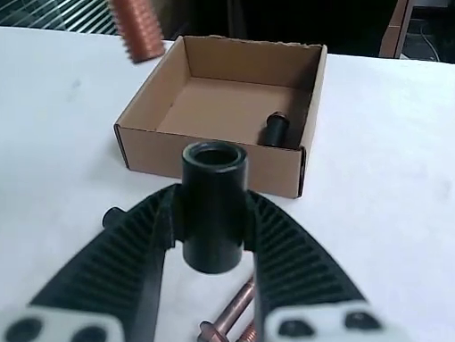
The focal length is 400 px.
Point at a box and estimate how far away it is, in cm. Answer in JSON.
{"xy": [227, 109], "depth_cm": 40.5}
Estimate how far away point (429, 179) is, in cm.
31.9
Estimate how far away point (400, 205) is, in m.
0.30
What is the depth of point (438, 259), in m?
0.27
